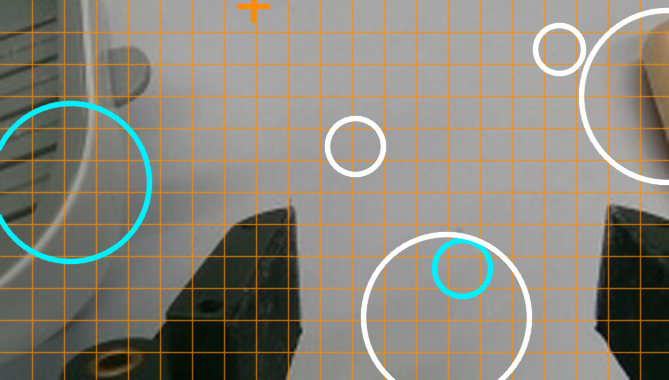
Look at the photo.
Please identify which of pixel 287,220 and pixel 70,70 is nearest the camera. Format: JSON {"result": "pixel 287,220"}
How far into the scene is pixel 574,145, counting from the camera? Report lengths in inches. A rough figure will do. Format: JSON {"result_in": 8}
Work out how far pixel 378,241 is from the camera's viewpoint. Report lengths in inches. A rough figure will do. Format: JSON {"result_in": 7}
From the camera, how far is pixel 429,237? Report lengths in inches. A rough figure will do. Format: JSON {"result_in": 7}
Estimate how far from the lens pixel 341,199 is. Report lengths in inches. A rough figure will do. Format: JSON {"result_in": 8}
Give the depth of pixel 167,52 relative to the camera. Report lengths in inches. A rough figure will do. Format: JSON {"result_in": 9}
